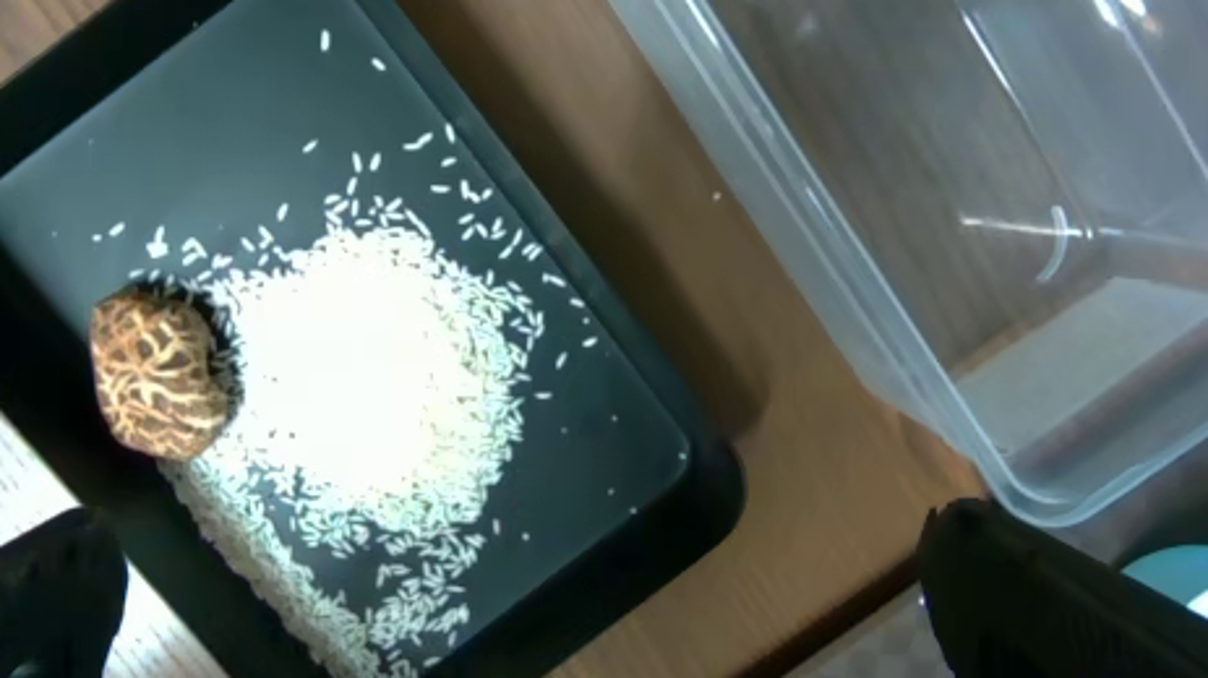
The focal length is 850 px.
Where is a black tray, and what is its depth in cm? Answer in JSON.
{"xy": [163, 108], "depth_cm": 31.2}
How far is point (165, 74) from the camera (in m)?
0.312
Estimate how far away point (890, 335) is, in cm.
23.9
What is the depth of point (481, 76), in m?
0.322
